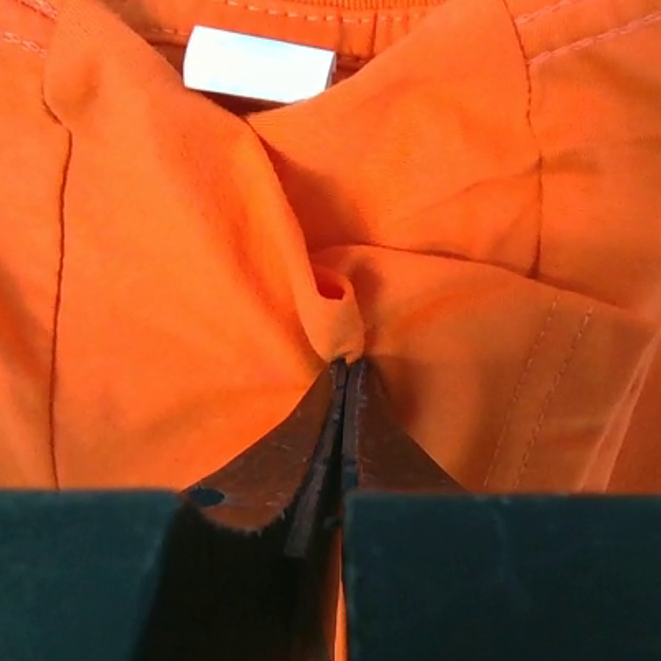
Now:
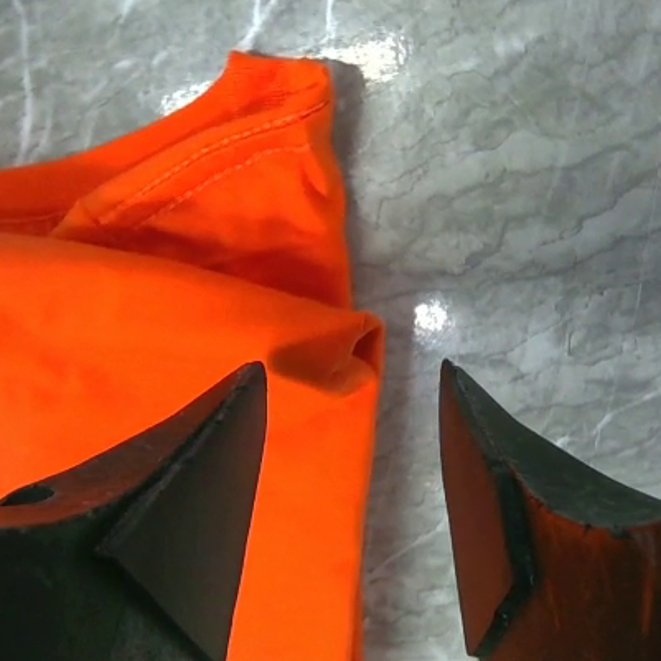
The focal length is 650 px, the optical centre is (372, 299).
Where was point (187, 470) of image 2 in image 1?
on the gripper
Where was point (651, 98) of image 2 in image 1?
out of view
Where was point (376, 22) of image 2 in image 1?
out of view
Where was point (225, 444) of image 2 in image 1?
on the gripper
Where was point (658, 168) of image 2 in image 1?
out of view
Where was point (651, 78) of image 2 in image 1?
out of view
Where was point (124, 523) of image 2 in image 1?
on the gripper
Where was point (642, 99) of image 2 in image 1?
out of view
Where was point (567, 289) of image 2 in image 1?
out of view
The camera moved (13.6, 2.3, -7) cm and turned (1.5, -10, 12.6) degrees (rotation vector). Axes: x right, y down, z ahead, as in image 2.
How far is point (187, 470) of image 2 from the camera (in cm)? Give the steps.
Match in image 1: it moves with the camera, so can't triangulate
Depth by eye: about 8.8 cm
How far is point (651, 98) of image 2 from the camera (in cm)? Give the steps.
Match in image 1: out of view, so can't triangulate
Depth by eye: about 15.6 cm
